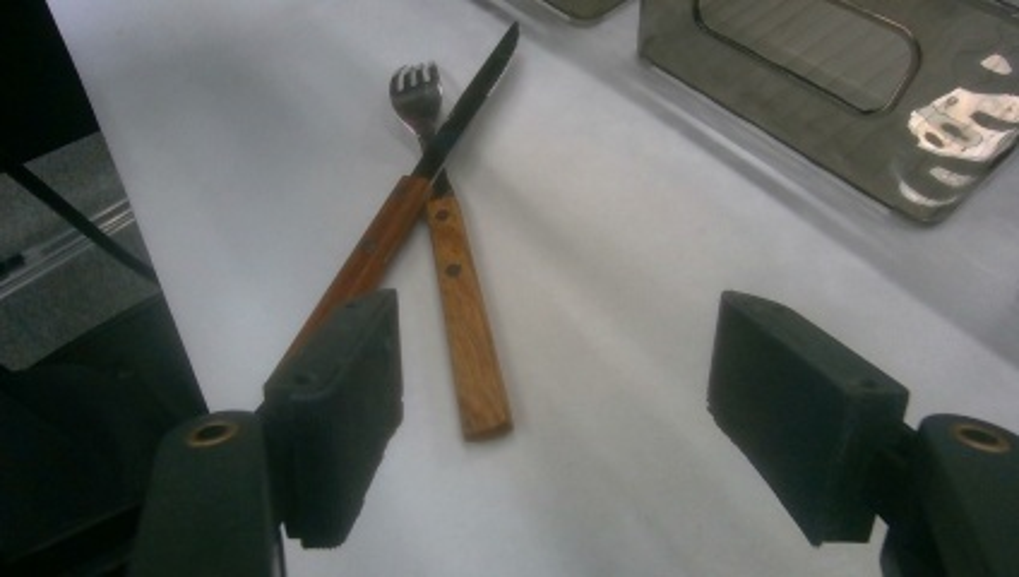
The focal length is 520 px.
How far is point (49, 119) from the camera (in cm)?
109.2
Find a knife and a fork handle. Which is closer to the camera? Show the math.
Knife: pixel (359, 277), depth ≈ 19.2 cm
Fork handle: pixel (486, 421), depth ≈ 16.2 cm
Comparison: 16.2 < 19.2
Closer to the camera: fork handle
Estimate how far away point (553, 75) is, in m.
0.256
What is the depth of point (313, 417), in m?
0.066
